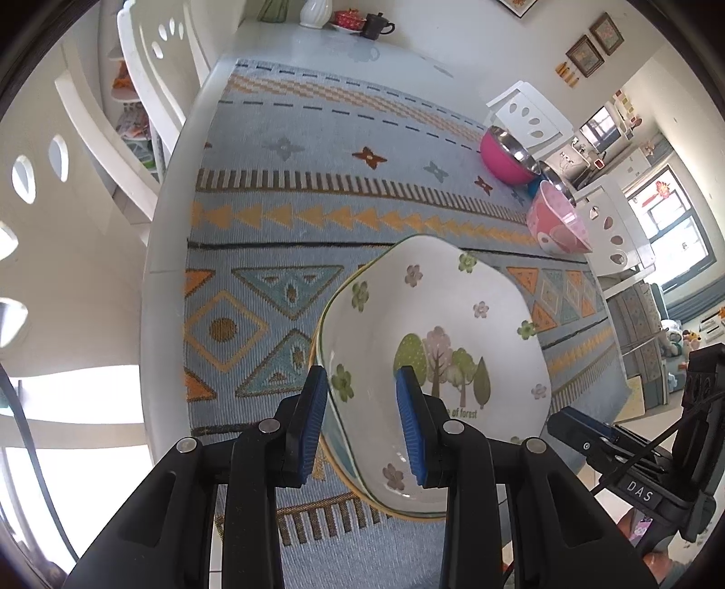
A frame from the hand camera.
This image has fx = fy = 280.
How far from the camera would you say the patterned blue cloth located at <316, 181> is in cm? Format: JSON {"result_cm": 24.7}
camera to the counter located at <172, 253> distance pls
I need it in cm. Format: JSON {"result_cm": 16.9}
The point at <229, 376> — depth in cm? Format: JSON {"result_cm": 15.7}
